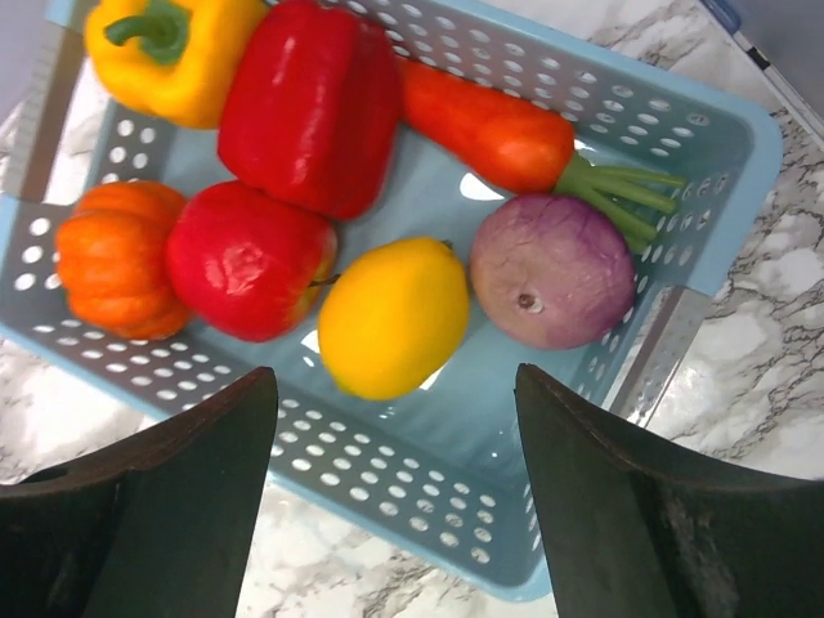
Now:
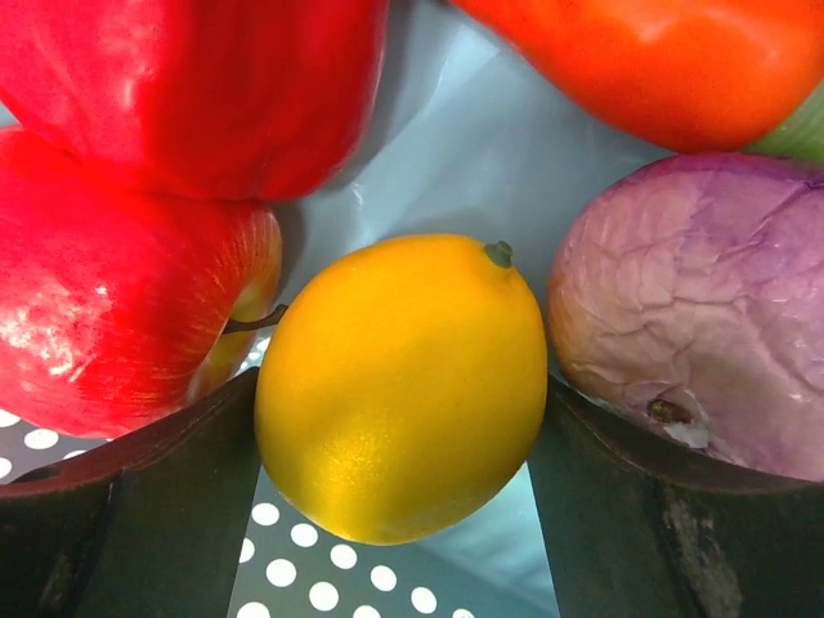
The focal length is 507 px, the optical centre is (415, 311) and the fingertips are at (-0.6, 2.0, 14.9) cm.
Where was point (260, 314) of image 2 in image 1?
[325, 278]
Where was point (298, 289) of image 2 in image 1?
[344, 267]
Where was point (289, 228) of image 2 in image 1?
[339, 239]
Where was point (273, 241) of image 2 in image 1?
[334, 243]
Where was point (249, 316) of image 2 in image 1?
[320, 278]
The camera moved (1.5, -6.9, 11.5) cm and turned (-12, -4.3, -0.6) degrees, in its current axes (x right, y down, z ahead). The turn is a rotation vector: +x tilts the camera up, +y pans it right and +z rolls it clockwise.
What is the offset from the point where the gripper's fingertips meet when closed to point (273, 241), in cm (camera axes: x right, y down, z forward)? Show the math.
Same point in image 1: (334, 243)
Lens distortion: small
Without the rotation = (334, 243) rotated by (12, 4.3, 0.6) degrees = (371, 131)
Disparity in y = 131 - 241 = -110 px
Pixels from centre = 131 - 311 = -180 px
Depth = (focal length * move down - pixels from centre * move ahead) / disparity = (507 * (-6.9) - (-180) * 11.5) / (-110) = (-3498.3 - (-2070)) / (-110) = -1428.3 / (-110) = 13.0 cm
Right of the camera = (x - centre x) * depth / focal length = (273 - 415) * 13.0 / 507 = -3.6 cm
Down from the camera = (y - centre y) * depth / focal length = (241 - 311) * 13.0 / 507 = -1.8 cm
Offset = (right, down, depth) - fingertips = (-3.6, -1.8, 13.0) - (-0.6, 2.0, 14.9) = (-3.0, -3.8, -1.9) cm
Between the fingers? no
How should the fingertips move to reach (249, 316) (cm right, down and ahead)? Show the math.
Same point in image 1: (320, 278)
Lens distortion: small
Without the rotation = (320, 278) rotated by (12, 4.3, 0.6) degrees = (357, 168)
Disparity in y = 168 - 316 = -148 px
Pixels from centre = 168 - 311 = -143 px
Depth = (focal length * move down - pixels from centre * move ahead) / disparity = (507 * (-6.9) - (-143) * 11.5) / (-148) = (-3498.3 - (-1644.5)) / (-148) = -1853.8 / (-148) = 12.5 cm
Right of the camera = (x - centre x) * depth / focal length = (249 - 415) * 12.5 / 507 = -4.1 cm
Down from the camera = (y - centre y) * depth / focal length = (316 - 311) * 12.5 / 507 = 0.1 cm
Offset = (right, down, depth) - fingertips = (-4.1, 0.1, 12.5) - (-0.6, 2.0, 14.9) = (-3.5, -1.9, -2.4) cm
Between the fingers? no
